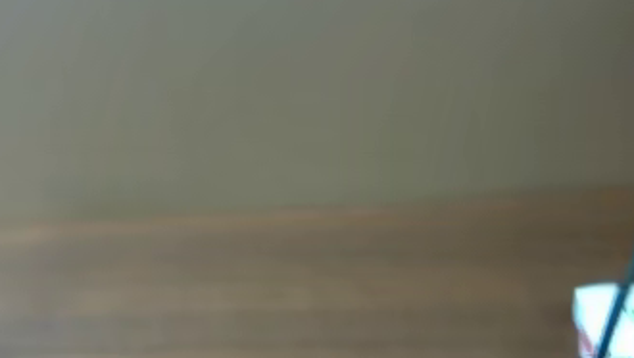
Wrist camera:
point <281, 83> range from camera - 61.4 cm
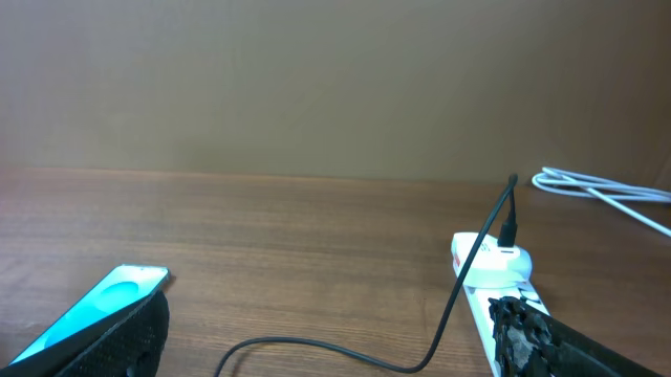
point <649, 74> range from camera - 53.2 cm
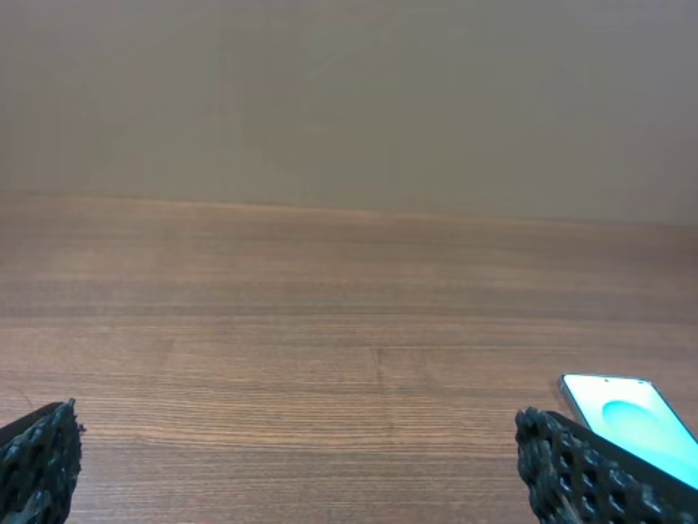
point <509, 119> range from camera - 61.1 cm
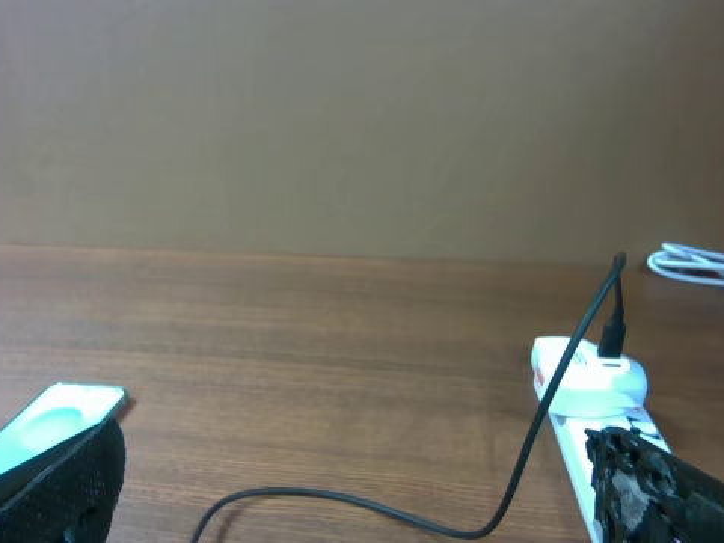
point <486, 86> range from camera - 55.0 cm
